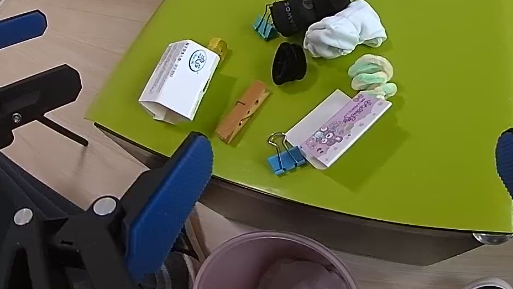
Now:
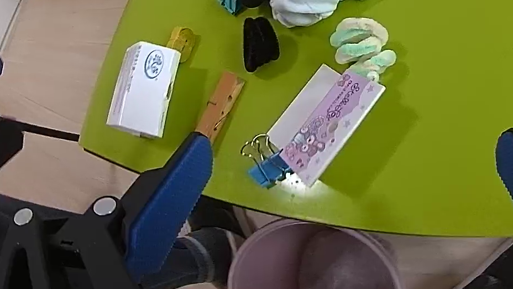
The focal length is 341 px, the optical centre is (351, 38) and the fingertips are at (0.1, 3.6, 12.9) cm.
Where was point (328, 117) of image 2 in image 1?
[345, 121]
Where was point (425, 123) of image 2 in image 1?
[416, 142]
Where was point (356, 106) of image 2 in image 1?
[369, 114]
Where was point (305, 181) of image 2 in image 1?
[324, 163]
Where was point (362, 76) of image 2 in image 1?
[373, 96]
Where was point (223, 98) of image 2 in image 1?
[251, 101]
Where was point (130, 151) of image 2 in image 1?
[151, 133]
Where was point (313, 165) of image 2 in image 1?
[332, 152]
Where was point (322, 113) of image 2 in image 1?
[340, 118]
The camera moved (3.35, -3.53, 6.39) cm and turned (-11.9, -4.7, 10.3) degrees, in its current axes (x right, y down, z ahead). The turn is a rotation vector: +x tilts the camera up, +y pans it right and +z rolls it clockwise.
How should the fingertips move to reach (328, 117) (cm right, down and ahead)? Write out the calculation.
Same point in image 1: (345, 121)
Lens distortion: small
With the camera's turn undone = (345, 121) rotated by (11.9, 4.7, -10.3) degrees = (381, 46)
Disparity in y = 46 - 117 = -71 px
Pixels from centre = 46 - 38 = 8 px
Depth = (focal length · move down - pixels from centre · move ahead) / disparity = (341 · (-3.53) - 8 · 6.39) / (-71) = (-1203.73 - 51.12) / (-71) = -1254.85 / (-71) = 17.7 cm
Right of the camera = (x - centre x) · depth / focal length = (328 - 351) · 17.7 / 341 = -1.2 cm
Down from the camera = (y - centre y) · depth / focal length = (117 - 38) · 17.7 / 341 = 4.1 cm
From the fingertips = (right, down, depth) - fingertips = (-1.2, 4.1, 17.7) - (0.1, 3.6, 12.9) = (-1.3, 0.5, 4.8) cm
Between the fingers? no
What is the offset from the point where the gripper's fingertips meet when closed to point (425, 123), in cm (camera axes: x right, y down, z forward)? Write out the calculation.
Same point in image 1: (416, 142)
Lens distortion: small
With the camera's turn undone = (416, 142) rotated by (11.9, 4.7, -10.3) degrees = (454, 55)
Disparity in y = 55 - 123 = -68 px
Pixels from centre = 55 - 38 = 17 px
Depth = (focal length · move down - pixels from centre · move ahead) / disparity = (341 · (-3.53) - 17 · 6.39) / (-68) = (-1203.73 - 108.63) / (-68) = -1312.36 / (-68) = 19.3 cm
Right of the camera ≈ 4.4 cm
Down from the camera ≈ 5.0 cm
From the fingertips = (right, down, depth) - fingertips = (4.4, 5.0, 19.3) - (0.1, 3.6, 12.9) = (4.3, 1.4, 6.4) cm
Between the fingers? no
